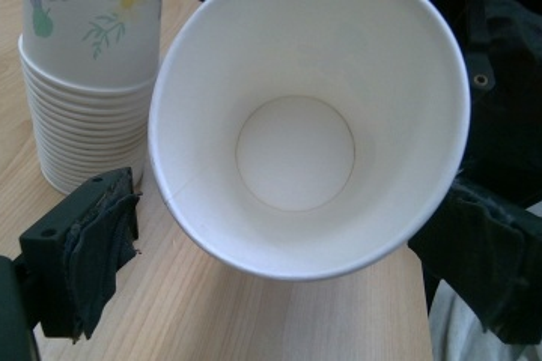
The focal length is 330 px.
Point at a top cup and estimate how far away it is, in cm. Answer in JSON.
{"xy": [89, 38], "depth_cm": 14.3}
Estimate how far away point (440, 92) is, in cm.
8.0
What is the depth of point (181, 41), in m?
0.086
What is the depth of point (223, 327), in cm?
20.4
